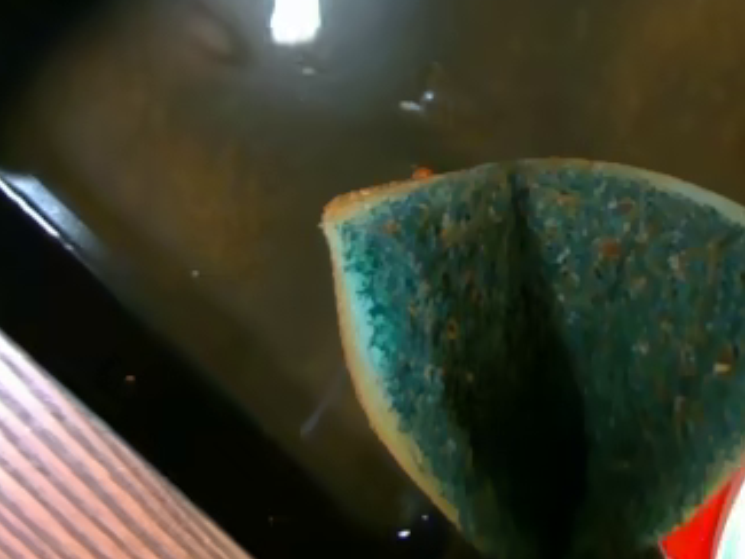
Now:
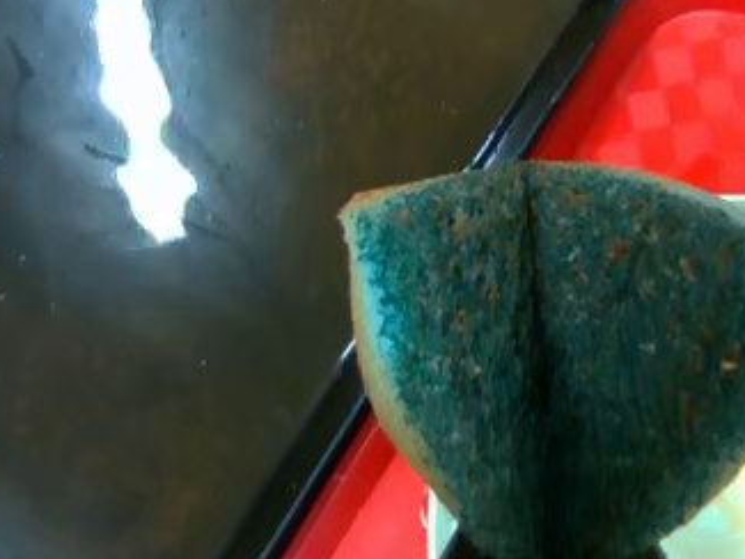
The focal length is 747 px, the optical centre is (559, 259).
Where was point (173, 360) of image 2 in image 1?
hidden
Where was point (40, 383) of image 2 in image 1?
hidden
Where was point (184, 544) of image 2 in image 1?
hidden
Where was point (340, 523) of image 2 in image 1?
hidden
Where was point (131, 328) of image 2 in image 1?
hidden
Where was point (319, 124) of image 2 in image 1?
[695, 102]
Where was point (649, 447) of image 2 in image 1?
on the gripper
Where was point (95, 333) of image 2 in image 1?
hidden
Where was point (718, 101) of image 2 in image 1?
out of view
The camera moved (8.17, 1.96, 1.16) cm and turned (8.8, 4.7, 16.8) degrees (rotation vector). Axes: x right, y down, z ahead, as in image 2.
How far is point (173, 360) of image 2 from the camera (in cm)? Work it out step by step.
Match in image 1: hidden, so can't triangulate
Estimated depth ≈ 20.4 cm
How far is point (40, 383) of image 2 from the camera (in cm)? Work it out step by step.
Match in image 1: hidden, so can't triangulate
Estimated depth ≈ 19.6 cm
